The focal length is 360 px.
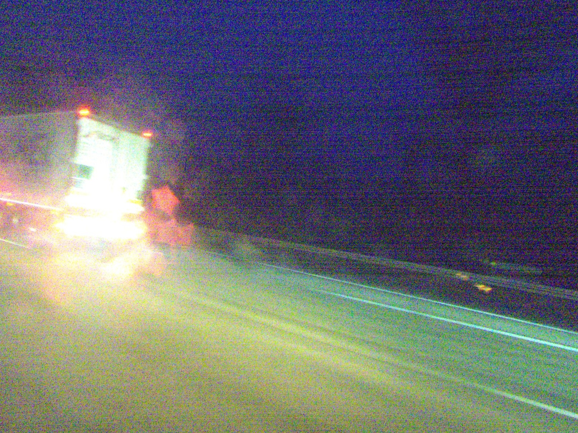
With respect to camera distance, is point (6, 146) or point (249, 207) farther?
point (249, 207)

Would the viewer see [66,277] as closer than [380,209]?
Yes

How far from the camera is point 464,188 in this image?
20381 mm

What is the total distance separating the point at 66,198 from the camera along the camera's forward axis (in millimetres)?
10323

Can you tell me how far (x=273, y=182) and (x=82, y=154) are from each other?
64.5ft

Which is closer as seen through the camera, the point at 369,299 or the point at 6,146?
the point at 369,299

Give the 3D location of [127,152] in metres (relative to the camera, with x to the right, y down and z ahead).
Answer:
(-4.96, -1.88, 10.95)

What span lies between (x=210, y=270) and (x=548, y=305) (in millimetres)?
11097

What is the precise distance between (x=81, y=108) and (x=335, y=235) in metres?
21.1

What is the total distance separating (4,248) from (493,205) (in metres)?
20.7

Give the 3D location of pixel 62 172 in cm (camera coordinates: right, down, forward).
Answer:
(-679, -127, 1069)

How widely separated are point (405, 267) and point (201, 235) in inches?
558

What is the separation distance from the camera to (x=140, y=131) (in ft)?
37.2

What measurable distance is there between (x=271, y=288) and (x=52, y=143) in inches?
325

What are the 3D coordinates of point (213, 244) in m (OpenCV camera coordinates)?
(-4.85, 1.73, 22.78)

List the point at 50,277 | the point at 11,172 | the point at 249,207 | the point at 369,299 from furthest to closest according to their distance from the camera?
1. the point at 249,207
2. the point at 11,172
3. the point at 369,299
4. the point at 50,277

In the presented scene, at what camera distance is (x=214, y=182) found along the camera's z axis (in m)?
29.2

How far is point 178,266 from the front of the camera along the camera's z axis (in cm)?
1003

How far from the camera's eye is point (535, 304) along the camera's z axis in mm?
11975

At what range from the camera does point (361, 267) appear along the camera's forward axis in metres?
17.2

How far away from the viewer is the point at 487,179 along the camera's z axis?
20.7 m

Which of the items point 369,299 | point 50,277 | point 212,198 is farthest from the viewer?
point 212,198

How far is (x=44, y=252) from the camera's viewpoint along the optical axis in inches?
368
